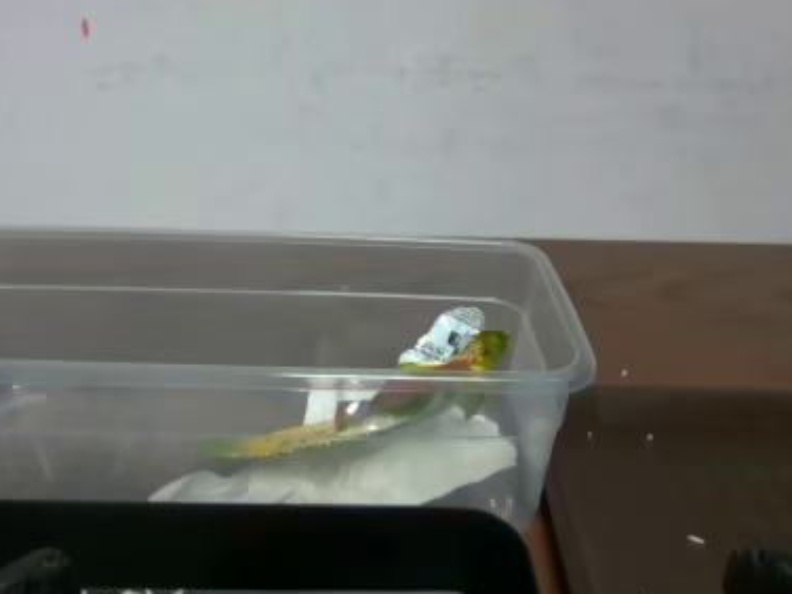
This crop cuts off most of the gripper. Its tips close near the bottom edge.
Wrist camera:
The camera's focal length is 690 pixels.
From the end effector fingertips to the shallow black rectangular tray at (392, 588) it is 20.4 cm.
